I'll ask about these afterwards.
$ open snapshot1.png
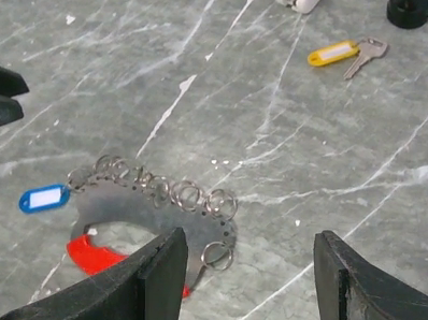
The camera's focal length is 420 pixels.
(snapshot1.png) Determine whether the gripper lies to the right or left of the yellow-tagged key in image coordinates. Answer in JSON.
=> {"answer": "left"}
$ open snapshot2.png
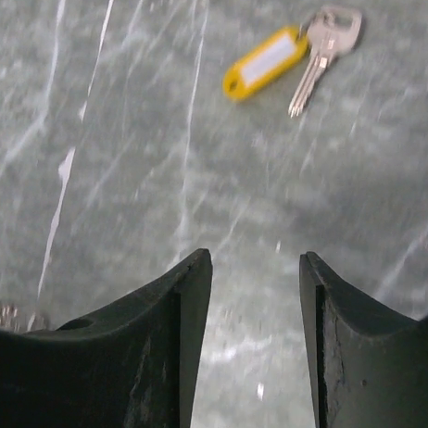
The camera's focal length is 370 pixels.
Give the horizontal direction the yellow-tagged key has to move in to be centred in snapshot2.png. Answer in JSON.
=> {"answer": "left"}
